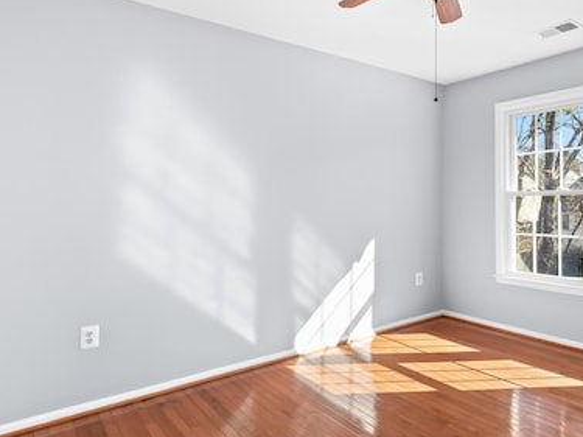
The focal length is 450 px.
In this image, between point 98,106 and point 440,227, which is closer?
point 98,106

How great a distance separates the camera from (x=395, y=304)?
174 inches

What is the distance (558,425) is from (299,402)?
152 cm

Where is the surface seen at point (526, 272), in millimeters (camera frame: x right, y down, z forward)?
(2219, 519, 3971)

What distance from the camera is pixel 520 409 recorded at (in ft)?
8.54

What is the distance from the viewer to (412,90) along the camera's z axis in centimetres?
442

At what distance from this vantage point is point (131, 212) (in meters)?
3.08

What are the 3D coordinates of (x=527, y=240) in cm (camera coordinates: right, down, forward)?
(224, 21, 396)

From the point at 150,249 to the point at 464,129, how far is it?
317cm

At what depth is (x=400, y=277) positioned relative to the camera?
4.42 m

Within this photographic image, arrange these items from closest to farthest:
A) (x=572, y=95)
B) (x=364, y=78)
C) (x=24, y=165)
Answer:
(x=24, y=165)
(x=572, y=95)
(x=364, y=78)

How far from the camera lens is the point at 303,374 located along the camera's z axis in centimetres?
340

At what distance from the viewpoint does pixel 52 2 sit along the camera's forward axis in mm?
2801

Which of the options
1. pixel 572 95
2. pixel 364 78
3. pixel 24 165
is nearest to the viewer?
pixel 24 165

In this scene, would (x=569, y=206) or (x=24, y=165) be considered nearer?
(x=24, y=165)

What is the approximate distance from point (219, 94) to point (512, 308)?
320 centimetres

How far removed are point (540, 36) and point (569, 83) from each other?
59 cm

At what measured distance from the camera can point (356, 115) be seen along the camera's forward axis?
13.2 ft

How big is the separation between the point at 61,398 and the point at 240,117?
6.73 feet

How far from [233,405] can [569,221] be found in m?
3.03

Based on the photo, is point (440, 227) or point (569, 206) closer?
point (569, 206)

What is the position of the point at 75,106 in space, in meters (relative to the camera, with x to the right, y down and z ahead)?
(-1.25, -0.68, 2.89)

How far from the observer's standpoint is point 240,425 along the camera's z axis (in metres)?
2.71
